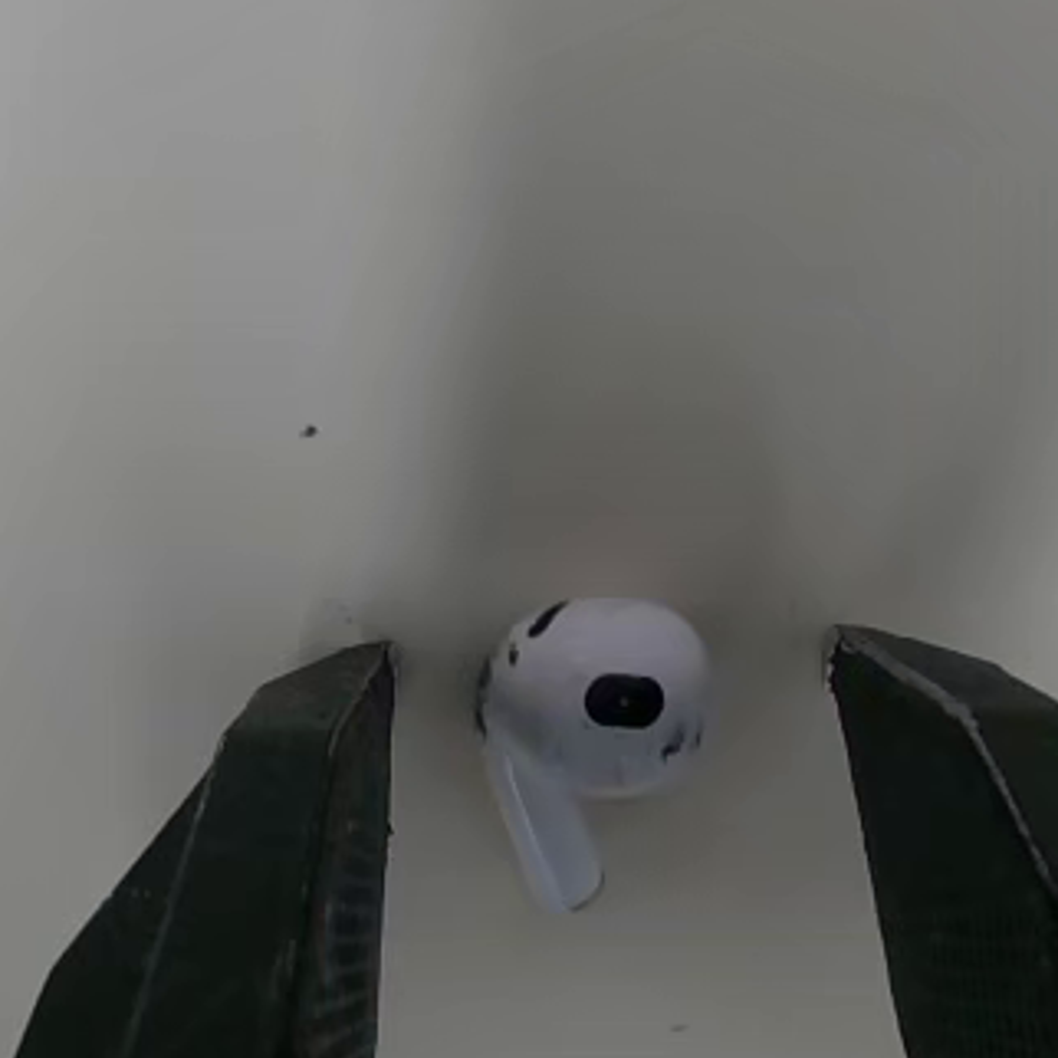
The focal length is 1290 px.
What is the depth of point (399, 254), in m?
0.090
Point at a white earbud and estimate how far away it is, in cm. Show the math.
Pixel: (593, 691)
Edges: (507, 827), (662, 607)
Apparent size = sqrt((662 - 507)^2 + (827 - 607)^2) = 269 px
Real size ≈ 2.2 cm
Depth = focal length * real size / apparent size = 1290 * 2.2 / 269 = 10.6 cm
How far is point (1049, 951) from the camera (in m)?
0.065
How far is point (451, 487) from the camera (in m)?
0.097
